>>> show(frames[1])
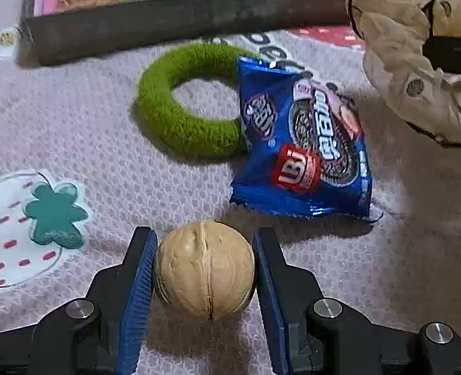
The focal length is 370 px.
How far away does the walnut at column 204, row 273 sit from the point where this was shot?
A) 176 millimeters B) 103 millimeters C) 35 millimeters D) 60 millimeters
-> B) 103 millimeters
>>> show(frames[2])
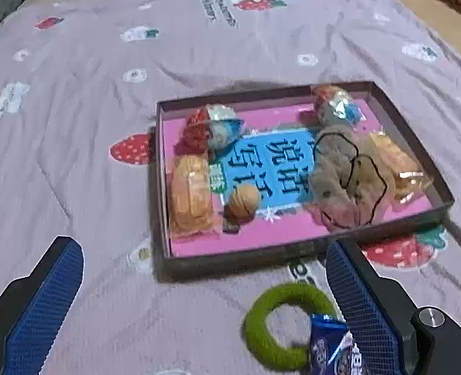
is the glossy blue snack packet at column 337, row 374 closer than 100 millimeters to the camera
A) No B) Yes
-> A) No
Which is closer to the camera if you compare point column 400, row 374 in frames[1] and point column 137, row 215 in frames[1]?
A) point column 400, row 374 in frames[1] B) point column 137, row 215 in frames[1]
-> A) point column 400, row 374 in frames[1]
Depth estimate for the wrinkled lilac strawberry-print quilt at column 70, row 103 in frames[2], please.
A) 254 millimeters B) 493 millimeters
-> B) 493 millimeters
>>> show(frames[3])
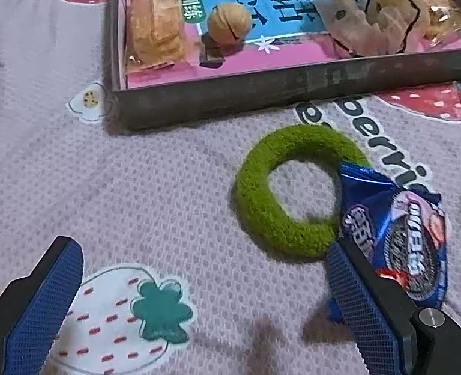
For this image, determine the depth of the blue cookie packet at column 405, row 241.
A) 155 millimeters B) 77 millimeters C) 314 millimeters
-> A) 155 millimeters
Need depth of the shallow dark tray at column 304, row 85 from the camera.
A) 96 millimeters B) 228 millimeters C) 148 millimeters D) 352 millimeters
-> B) 228 millimeters
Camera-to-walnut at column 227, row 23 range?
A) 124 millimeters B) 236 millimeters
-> B) 236 millimeters
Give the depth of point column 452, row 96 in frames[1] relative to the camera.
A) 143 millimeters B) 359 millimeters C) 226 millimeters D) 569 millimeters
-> A) 143 millimeters
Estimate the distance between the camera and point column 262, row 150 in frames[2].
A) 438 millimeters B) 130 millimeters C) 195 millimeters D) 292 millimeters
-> A) 438 millimeters
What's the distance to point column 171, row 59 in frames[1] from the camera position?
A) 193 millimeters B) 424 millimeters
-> A) 193 millimeters
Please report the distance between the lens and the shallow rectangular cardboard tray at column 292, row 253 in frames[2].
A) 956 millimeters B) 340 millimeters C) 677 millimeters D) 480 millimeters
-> B) 340 millimeters
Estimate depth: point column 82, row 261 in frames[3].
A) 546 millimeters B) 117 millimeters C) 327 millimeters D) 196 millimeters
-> B) 117 millimeters
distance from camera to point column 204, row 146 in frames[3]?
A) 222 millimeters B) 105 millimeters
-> A) 222 millimeters
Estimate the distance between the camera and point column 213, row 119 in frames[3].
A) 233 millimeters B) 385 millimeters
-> A) 233 millimeters
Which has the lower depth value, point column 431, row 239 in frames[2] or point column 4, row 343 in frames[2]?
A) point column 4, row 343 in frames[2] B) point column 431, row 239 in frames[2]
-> A) point column 4, row 343 in frames[2]
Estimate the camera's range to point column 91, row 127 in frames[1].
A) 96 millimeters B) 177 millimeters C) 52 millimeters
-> B) 177 millimeters
